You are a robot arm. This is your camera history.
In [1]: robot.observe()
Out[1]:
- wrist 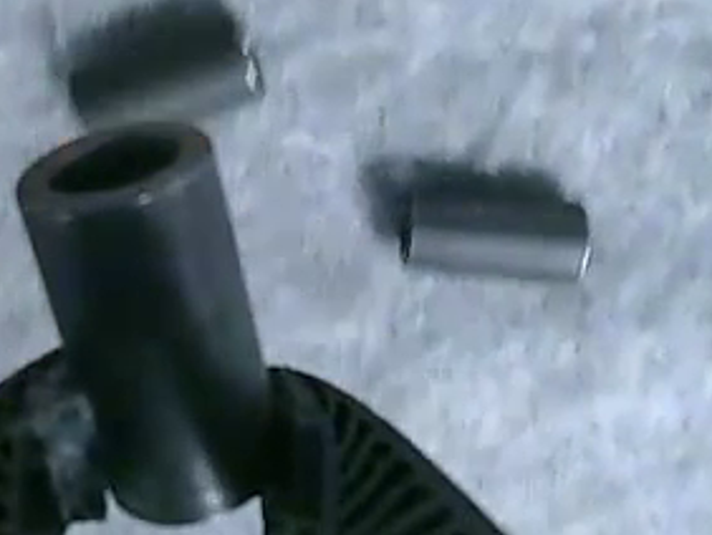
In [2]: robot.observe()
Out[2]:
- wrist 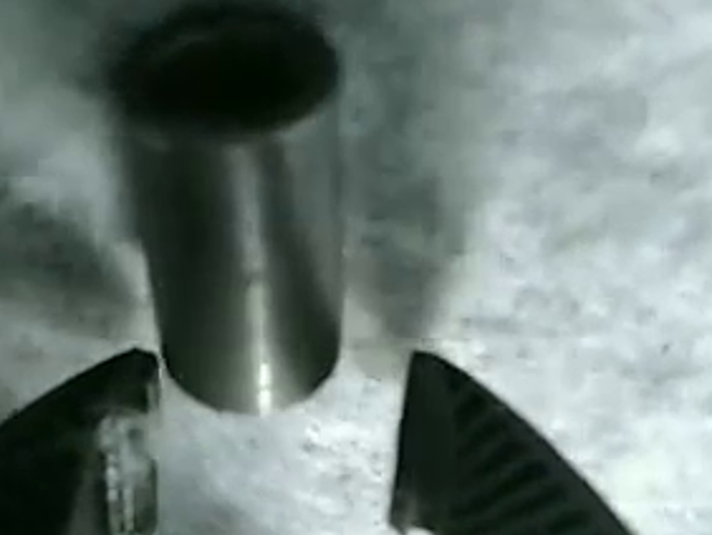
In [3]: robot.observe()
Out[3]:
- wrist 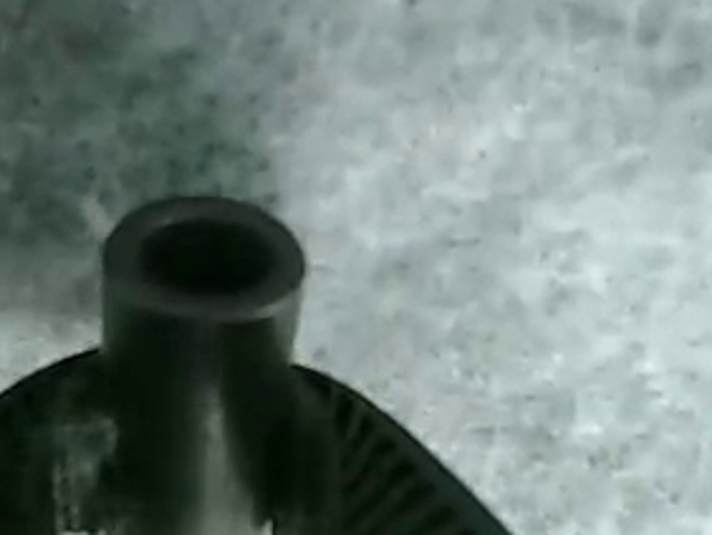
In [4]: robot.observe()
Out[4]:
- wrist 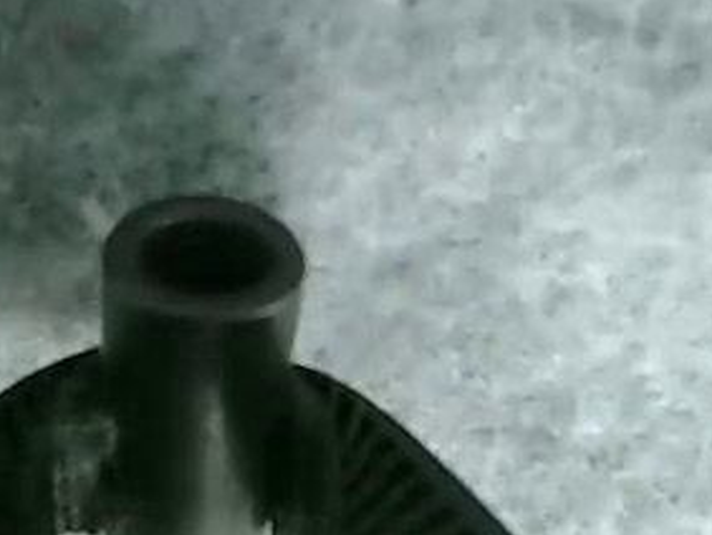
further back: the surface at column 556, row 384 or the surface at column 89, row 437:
surface at column 556, row 384
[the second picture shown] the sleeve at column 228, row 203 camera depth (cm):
9.1
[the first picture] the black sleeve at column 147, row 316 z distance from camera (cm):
10.4
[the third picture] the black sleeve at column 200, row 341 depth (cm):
9.8
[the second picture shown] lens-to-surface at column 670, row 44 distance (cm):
9.8
